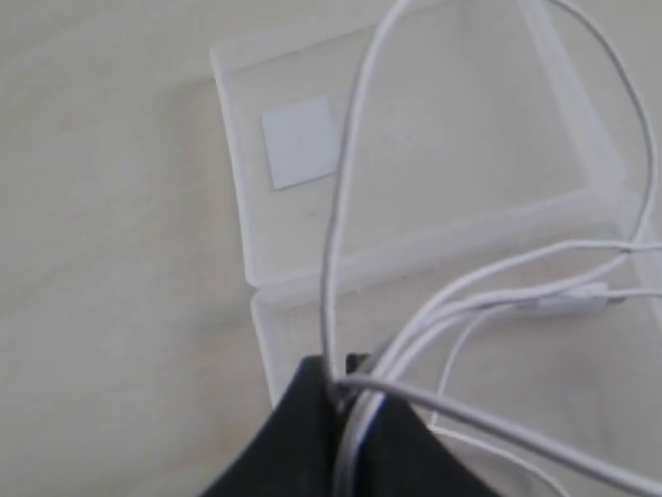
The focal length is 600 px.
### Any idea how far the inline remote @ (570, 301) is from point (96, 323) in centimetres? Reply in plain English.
Looks like 15 cm.

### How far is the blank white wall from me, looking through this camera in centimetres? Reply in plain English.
I don't see any blank white wall in this image.

